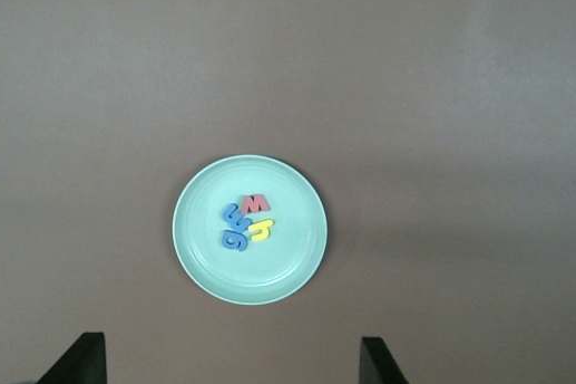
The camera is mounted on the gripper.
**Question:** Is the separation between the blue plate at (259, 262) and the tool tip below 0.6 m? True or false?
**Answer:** True.

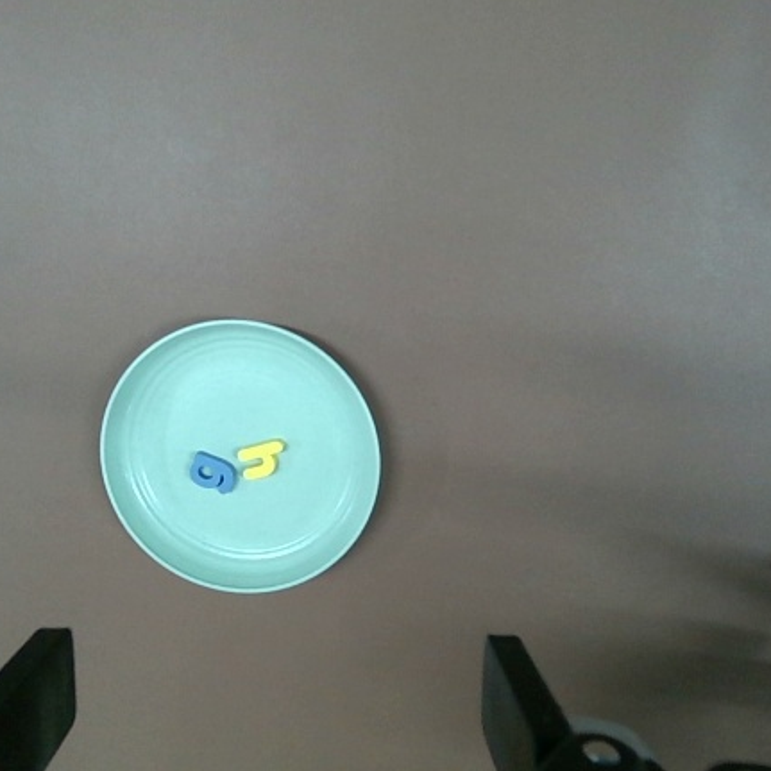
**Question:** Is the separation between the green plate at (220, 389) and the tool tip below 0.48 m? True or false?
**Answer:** True.

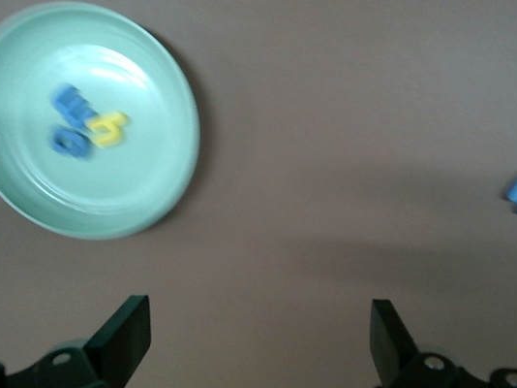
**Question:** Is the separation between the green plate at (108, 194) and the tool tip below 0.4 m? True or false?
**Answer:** True.

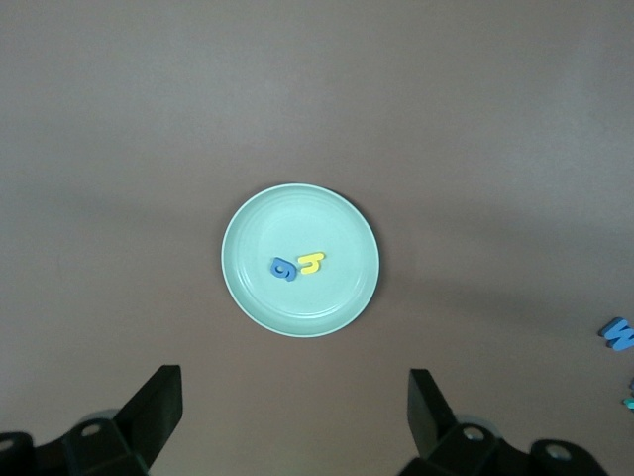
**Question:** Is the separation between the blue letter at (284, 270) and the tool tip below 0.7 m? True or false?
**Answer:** True.

